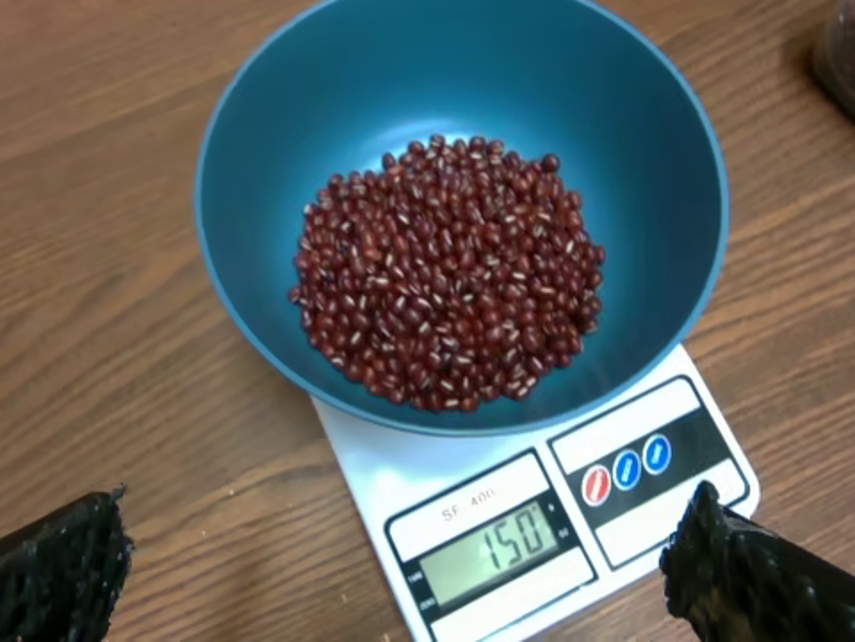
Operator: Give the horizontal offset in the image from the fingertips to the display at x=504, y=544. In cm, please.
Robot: right by 3.8
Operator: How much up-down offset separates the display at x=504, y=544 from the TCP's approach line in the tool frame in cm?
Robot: down by 10.4
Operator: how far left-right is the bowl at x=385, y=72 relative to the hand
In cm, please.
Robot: left by 1.0
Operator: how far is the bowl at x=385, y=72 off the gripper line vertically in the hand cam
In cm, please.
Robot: up by 6.0
